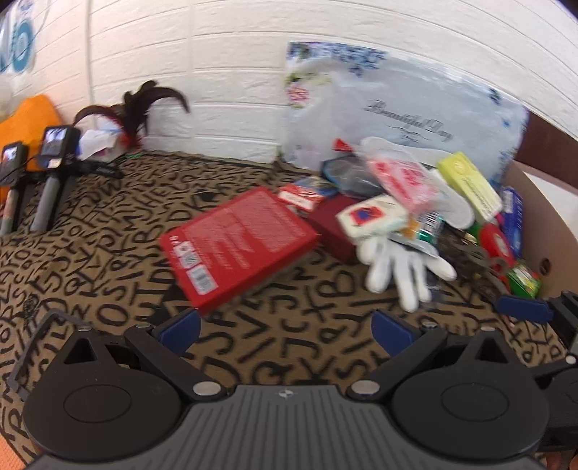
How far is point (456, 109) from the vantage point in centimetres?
36.3

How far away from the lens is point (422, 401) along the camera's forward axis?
0.05m

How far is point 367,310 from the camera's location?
0.26 metres

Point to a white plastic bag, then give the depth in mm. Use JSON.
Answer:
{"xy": [397, 112], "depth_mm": 406}

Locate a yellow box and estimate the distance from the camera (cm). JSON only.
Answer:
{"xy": [470, 184], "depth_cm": 33.5}

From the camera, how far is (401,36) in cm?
33.3

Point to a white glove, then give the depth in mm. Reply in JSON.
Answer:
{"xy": [404, 268], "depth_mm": 276}

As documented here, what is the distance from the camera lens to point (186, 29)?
388mm

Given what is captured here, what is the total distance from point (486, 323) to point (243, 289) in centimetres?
27.8

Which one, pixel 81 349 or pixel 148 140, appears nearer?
pixel 81 349

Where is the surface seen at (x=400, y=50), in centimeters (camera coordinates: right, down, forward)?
(20.4, -34.4, 35.1)

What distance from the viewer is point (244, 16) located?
1.189ft

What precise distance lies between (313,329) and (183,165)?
1.356 feet

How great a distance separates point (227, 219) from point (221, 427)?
9.56 inches

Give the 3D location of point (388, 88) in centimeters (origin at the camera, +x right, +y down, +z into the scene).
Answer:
(18.1, -27.2, 38.5)

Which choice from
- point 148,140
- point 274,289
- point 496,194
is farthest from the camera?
point 148,140

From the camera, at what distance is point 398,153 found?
346mm

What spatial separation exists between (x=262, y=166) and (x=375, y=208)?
11.25 inches

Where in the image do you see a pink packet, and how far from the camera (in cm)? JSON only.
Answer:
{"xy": [401, 180], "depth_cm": 29.5}

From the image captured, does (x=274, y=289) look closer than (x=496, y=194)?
Yes

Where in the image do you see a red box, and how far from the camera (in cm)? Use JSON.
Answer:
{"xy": [235, 242], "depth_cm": 25.5}

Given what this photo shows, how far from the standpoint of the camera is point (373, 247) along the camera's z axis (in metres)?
0.27
